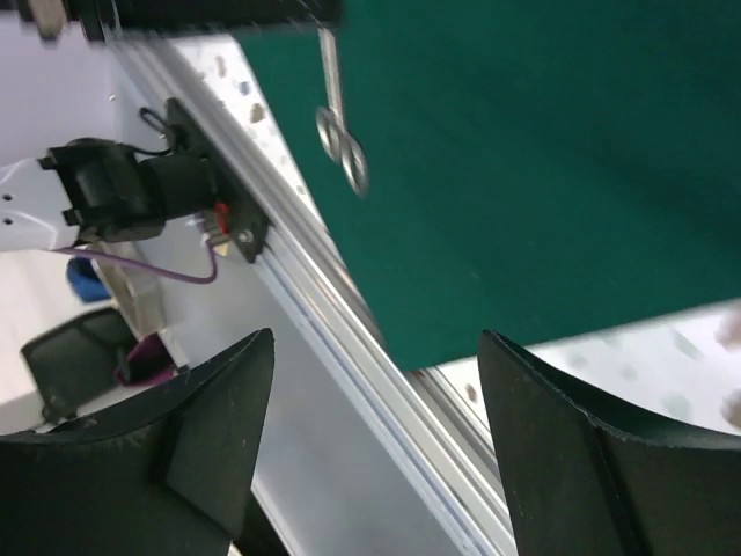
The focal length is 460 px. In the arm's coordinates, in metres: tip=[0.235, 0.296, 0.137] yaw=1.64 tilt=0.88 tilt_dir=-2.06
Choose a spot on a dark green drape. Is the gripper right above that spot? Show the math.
Dark green drape: at (551, 144)
Spot straight below the gripper: (555, 245)
Gap right in the image ≈ -0.009 m
Gap up in the image ≈ 0.048 m
Image right, in the arm's axes = (cos(yaw), sin(yaw)) = (cos(1.64), sin(1.64)) = (-0.069, 0.998)
Image up, in the arm's axes = (-sin(yaw), cos(yaw)) = (-0.998, -0.069)
Move = gap right · image right + gap up · image up = -0.009 · (-0.069, 0.998) + 0.048 · (-0.998, -0.069) = (-0.047, -0.012) m
New position = tip + move = (0.235, 0.296) + (-0.047, -0.012) = (0.188, 0.284) m
Length of the move = √((-0.047)² + (-0.012)²) = 0.049 m
Lined up (within 0.02 m)? 0.049 ≥ 0.02, so no
